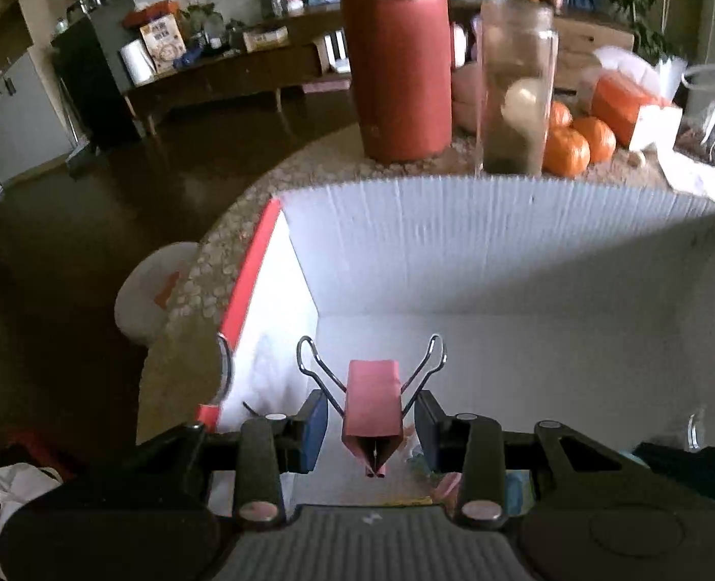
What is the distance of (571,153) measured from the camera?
0.31 m

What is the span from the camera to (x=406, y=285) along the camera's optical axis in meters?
0.23

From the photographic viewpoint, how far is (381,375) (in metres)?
0.15

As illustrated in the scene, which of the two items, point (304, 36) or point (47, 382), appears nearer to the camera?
point (47, 382)

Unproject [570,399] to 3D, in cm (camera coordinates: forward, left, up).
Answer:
(19.9, -12.9, -6.5)

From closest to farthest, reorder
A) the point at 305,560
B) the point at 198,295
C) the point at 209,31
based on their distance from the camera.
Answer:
the point at 305,560
the point at 198,295
the point at 209,31

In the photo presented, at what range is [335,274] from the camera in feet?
0.76

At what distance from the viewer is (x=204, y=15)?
5.031 ft

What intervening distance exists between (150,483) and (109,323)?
1279mm

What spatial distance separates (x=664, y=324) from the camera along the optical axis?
213mm

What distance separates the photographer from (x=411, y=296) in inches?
9.45

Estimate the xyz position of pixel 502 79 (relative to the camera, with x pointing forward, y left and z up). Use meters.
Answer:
(0.245, -0.109, 0.163)

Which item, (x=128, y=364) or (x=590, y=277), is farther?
(x=128, y=364)

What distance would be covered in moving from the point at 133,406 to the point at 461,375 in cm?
97.7

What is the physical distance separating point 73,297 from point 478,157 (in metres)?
1.50

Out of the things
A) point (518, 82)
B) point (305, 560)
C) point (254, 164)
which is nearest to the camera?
point (305, 560)

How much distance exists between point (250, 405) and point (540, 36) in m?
0.31

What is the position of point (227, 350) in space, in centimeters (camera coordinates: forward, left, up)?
(13.7, 4.9, -2.2)

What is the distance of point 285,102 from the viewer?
1732 millimetres

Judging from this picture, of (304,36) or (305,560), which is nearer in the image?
(305,560)

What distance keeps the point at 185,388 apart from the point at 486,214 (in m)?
0.23

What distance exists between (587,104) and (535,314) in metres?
0.38

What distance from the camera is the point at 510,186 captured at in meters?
0.17
